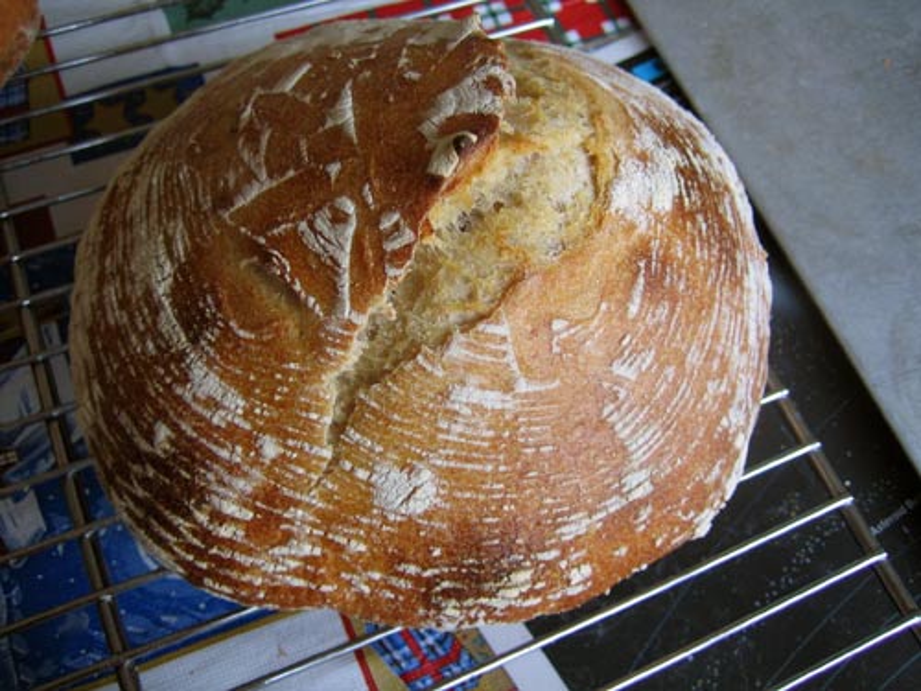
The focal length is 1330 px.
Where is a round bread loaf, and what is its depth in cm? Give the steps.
Pixel: (419, 330)
Edges: (70, 341), (767, 308)
Size in the image = sqrt((767 - 70)^2 + (341 - 308)^2) = 698 px
True size ≈ 22.5 cm
Distance = focal length * true size / size in the image = 1330 * 22.5 / 698 = 42.9 cm
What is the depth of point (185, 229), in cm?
43.9
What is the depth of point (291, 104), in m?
0.44
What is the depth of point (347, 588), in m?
0.44
